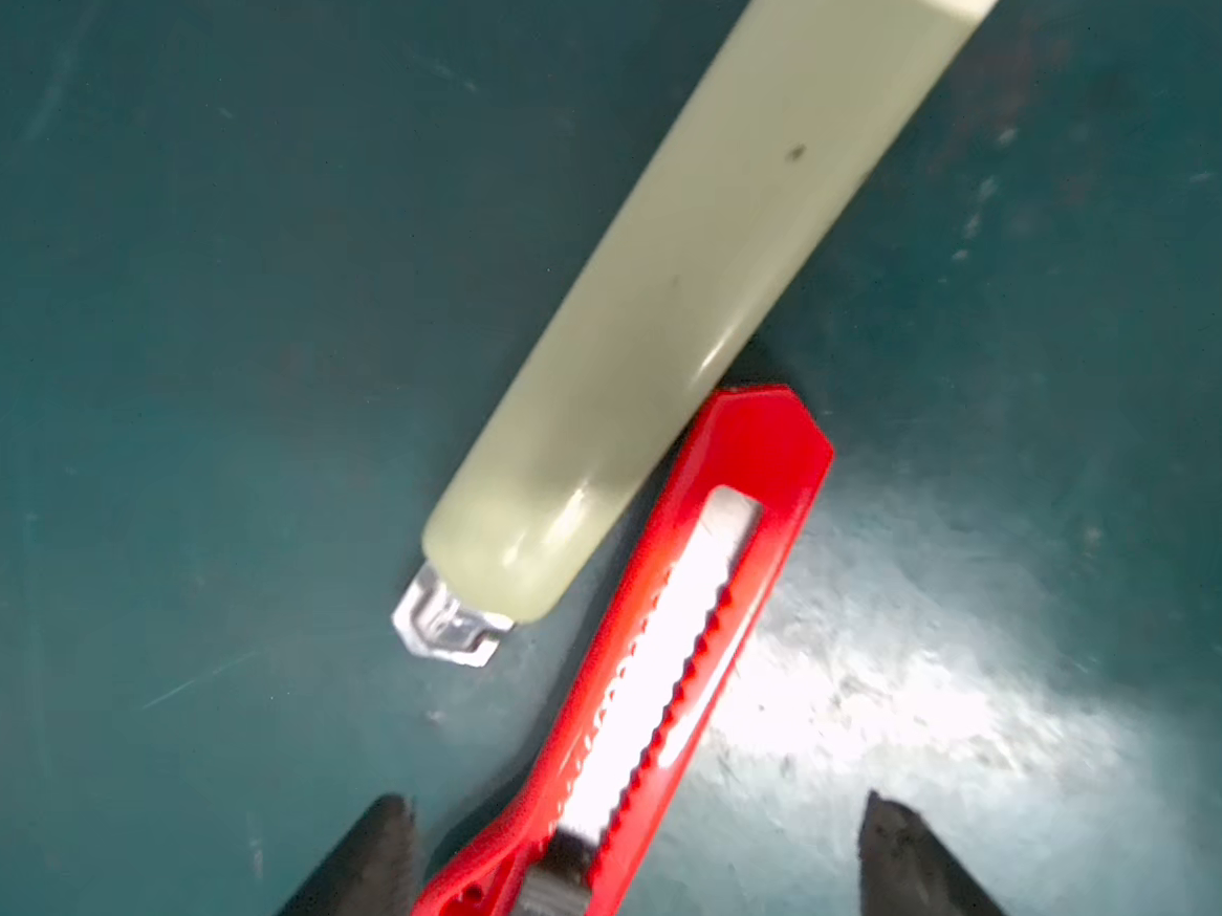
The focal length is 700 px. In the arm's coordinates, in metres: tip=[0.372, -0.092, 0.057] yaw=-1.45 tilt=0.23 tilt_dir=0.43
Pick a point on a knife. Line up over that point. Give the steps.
Knife: at (624, 709)
Where the gripper would land: (653, 689)
Error right in the image ≈ -0.005 m
Error up in the image ≈ -0.003 m
Image right, in the arm's axes = (cos(yaw), sin(yaw)) = (cos(-1.45), sin(-1.45)) = (0.121, -0.993)
Image up, in the arm's axes = (-sin(yaw), cos(yaw)) = (0.993, 0.121)
Move = error right * image right + error up * image up = -0.005 * (0.121, -0.993) + (-0.003) * (0.993, 0.121) = (-0.004, 0.005) m
Target = tip + move = (0.372, -0.092) + (-0.004, 0.005) = (0.368, -0.087) m
Distance to move = sqrt((-0.004)^2 + 0.005^2) = 0.006 m
Lined up already (within 0.02 m)? 0.006 < 0.02, so yes
